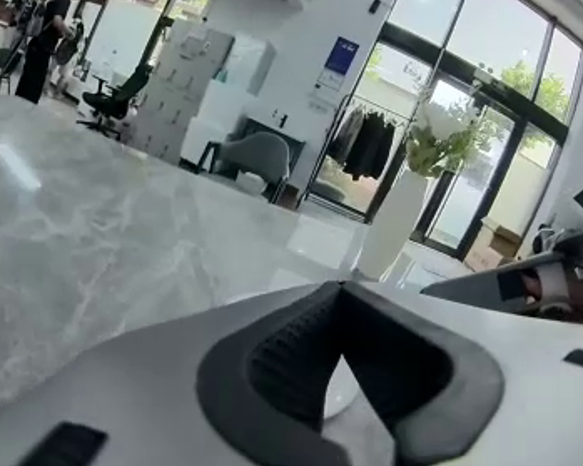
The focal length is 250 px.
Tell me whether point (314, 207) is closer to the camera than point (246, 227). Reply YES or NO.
NO.

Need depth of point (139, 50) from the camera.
3.24 meters.

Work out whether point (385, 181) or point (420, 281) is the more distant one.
Point (385, 181).

